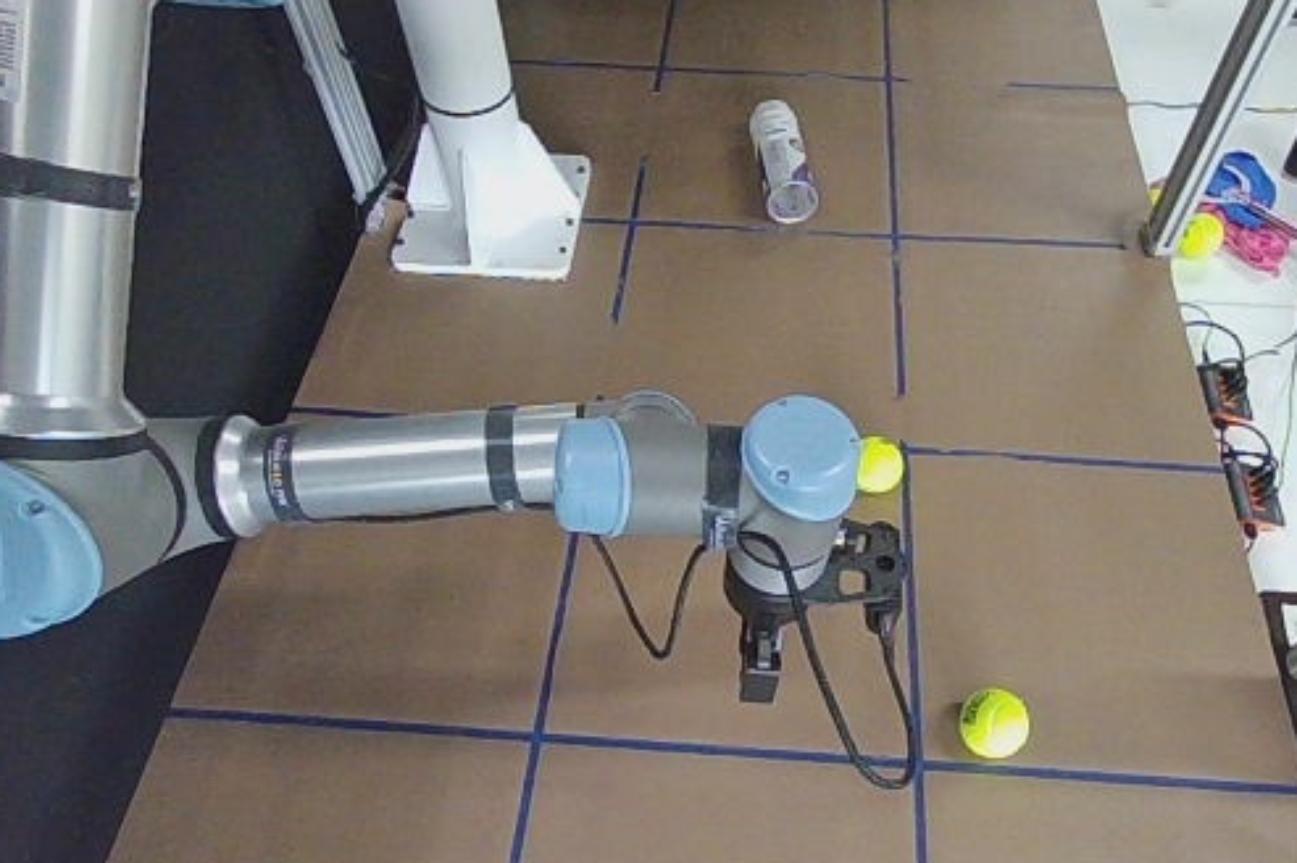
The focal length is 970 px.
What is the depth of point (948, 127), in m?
1.623
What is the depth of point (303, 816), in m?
0.974
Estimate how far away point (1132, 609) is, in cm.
110.9
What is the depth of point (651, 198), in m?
1.511
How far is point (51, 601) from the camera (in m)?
0.574
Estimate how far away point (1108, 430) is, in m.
1.254
